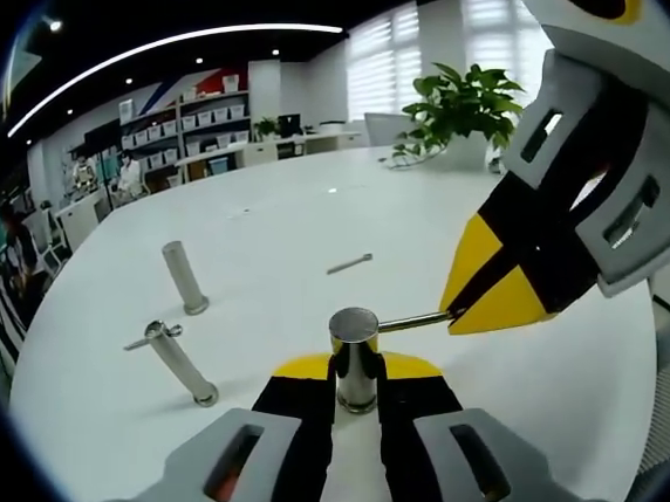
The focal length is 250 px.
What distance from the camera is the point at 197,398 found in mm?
117

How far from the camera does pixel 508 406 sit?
9.7 centimetres

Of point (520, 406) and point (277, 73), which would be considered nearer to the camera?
point (520, 406)

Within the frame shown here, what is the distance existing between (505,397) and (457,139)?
784 mm

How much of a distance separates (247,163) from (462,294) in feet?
9.567

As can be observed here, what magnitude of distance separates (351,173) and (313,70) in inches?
218.06

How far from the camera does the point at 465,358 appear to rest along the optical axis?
0.137 m

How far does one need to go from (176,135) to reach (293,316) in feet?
17.493

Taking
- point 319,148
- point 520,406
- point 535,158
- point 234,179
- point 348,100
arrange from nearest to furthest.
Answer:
1. point 535,158
2. point 520,406
3. point 234,179
4. point 319,148
5. point 348,100

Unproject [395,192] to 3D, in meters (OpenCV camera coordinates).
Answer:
(0.117, -0.114, 0.465)

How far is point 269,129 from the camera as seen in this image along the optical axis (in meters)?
3.040

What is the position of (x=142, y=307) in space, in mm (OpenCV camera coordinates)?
(-208, 61, 202)

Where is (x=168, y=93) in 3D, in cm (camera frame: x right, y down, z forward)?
(-360.4, -326.9, 354.0)

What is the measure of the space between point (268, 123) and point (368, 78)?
177.1 centimetres

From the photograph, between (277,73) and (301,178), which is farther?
(277,73)

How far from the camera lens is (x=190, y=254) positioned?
0.979ft

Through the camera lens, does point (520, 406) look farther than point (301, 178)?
No

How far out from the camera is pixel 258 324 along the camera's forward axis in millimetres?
185

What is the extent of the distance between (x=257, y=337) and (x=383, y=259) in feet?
0.487

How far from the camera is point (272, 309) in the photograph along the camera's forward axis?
0.200 metres

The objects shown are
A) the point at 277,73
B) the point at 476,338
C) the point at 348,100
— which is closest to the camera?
the point at 476,338

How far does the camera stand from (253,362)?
0.152 metres

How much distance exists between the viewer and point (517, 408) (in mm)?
94
